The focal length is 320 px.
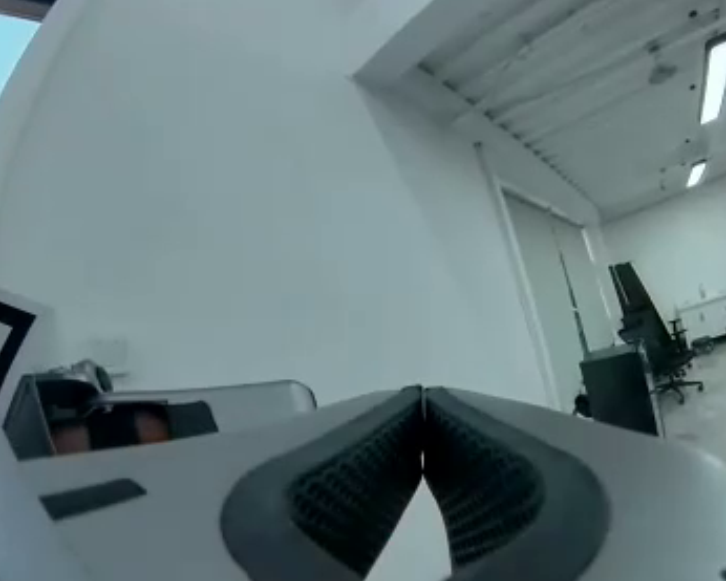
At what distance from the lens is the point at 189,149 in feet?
2.49

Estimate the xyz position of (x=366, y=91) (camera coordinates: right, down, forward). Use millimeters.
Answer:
(-14, -904, 1271)

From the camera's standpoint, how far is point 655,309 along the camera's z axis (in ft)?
10.91

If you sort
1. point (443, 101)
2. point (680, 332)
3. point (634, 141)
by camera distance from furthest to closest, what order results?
point (680, 332)
point (634, 141)
point (443, 101)

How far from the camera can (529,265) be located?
2433mm

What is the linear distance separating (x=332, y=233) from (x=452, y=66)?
1286mm

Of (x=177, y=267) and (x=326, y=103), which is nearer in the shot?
(x=177, y=267)

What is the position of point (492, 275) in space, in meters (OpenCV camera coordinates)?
(0.687, -0.064, 1.602)

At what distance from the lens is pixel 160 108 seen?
0.72 meters

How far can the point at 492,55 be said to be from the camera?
1.34 metres

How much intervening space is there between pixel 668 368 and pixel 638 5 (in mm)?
3563

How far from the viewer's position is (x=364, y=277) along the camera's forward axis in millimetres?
1047

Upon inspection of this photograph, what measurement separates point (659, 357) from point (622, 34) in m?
3.42

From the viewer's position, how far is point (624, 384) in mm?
1540

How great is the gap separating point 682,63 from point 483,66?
5.372 feet

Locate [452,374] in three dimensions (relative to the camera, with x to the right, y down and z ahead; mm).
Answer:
(336, 335, 1202)

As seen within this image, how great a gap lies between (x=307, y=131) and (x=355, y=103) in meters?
0.34

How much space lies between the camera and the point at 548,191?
282.2cm

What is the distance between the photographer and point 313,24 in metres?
1.15

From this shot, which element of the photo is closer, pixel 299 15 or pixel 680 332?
pixel 299 15

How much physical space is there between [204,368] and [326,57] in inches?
50.01

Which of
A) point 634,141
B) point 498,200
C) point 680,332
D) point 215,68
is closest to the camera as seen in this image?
point 215,68
